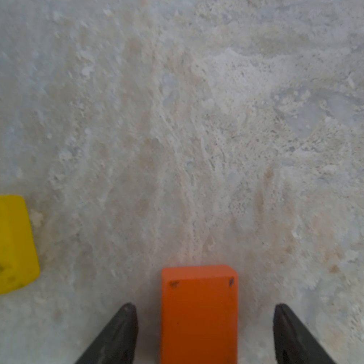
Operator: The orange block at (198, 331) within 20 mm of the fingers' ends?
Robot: Yep.
